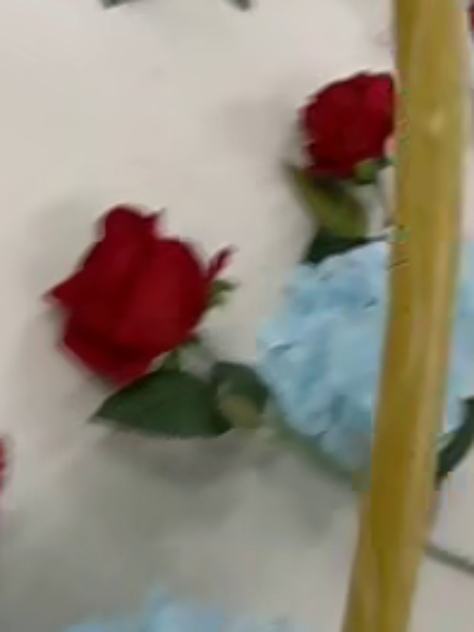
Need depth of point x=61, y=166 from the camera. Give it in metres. It's roughly 0.537 m from the lens.
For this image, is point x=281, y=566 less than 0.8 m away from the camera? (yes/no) yes
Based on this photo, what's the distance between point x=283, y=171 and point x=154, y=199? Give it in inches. Around 4.7 in, point to point.
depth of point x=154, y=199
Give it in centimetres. It's about 56.4 cm away.
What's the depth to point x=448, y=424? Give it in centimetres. Its depth is about 48.9 cm.
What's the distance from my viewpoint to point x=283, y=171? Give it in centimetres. I'd say 64.7 cm.
